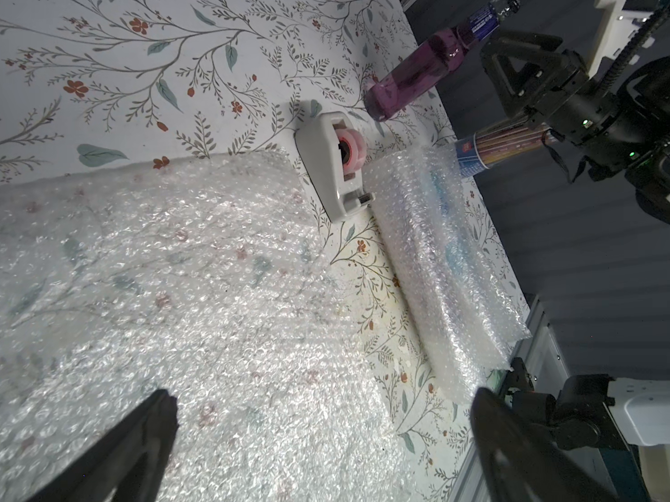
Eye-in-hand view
[request] In the end effector's frame, what displacement reaches the purple bottle in centimeters? Just the number. Use signs: + is right and up and forward.
[reply] [+15.3, +10.0, +38.2]
[request] How far to the left or right of where the gripper is pointing is the bubble wrap located at (469,324) in centimeters? Just the number. Count right as positive.
[reply] +19.0
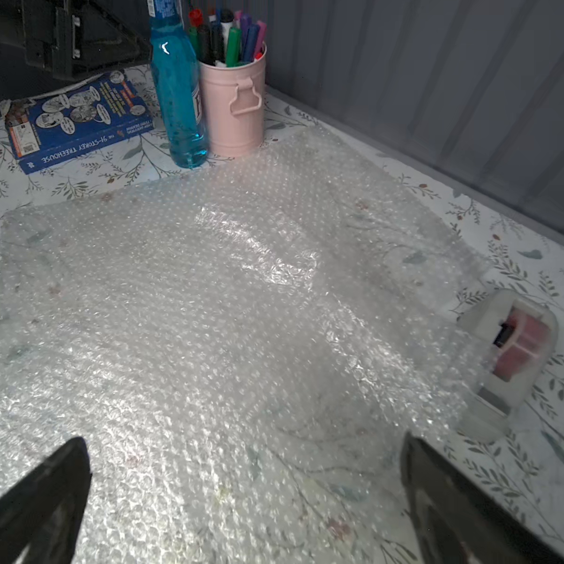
[request] In the end effector's frame, what displacement reaches the blue bottle in centimeters? Just the number. Count right and up and forward as positive.
[reply] [-8.5, +12.5, +33.8]
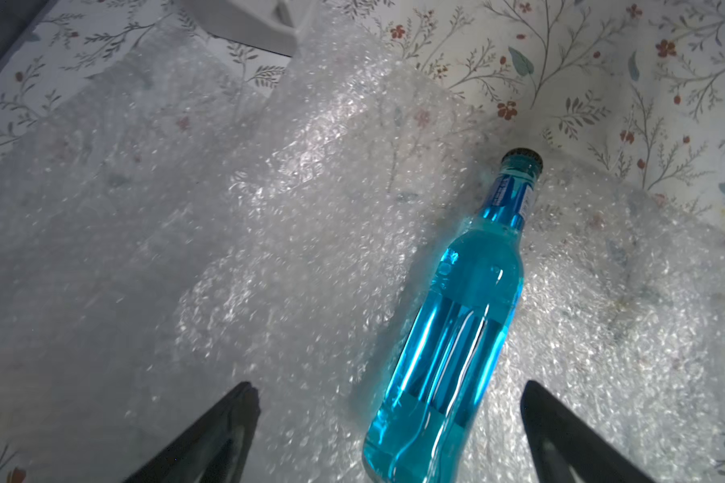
[request] In the end effector's frame, what displacement reaches the blue bottle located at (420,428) in centimeters? Just the number. Positive means right and up and forward.
[reply] [+1.8, -6.0, +2.4]
